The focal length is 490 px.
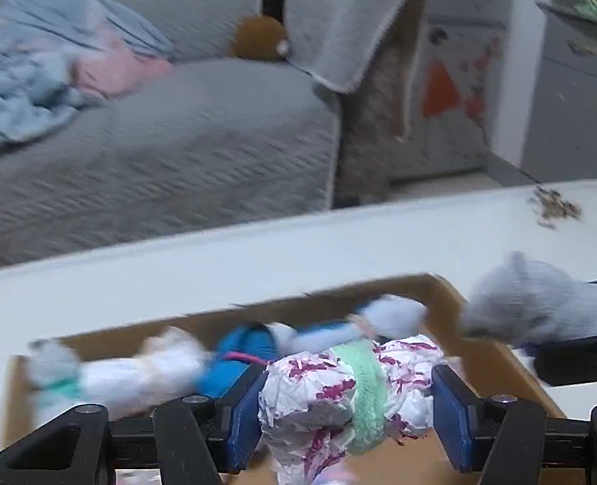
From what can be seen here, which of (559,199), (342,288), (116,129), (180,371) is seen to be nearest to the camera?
(180,371)

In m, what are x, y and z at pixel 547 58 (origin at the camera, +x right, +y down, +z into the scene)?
(0.795, -0.614, 1.386)

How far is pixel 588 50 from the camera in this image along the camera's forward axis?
3.999ft

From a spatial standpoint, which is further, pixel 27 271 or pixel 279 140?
pixel 279 140

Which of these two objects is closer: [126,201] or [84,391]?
[84,391]

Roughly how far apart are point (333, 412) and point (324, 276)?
0.34 meters

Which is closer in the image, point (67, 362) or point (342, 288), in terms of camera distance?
point (67, 362)

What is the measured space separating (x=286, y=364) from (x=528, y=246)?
45.6cm

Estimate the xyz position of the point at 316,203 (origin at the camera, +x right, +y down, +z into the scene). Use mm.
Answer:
(48, -104, 1316)

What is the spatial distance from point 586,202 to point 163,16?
1388 millimetres

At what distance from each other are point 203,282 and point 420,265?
211mm

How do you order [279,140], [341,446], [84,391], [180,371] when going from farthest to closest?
[279,140] > [180,371] > [84,391] > [341,446]

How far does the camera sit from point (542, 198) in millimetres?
603

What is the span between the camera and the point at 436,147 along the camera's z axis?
1.66 meters

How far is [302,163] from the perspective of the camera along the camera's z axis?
1.25 metres

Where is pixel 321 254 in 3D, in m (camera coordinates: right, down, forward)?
(0.023, 0.011, 0.493)

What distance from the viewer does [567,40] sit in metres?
1.29

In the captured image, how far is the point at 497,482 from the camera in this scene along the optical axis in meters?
0.07

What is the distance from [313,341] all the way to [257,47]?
1351mm

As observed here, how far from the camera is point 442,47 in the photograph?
146.8cm

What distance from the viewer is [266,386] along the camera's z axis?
0.13 metres

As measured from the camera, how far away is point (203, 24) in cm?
150.6

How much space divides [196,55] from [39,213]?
2.535 feet
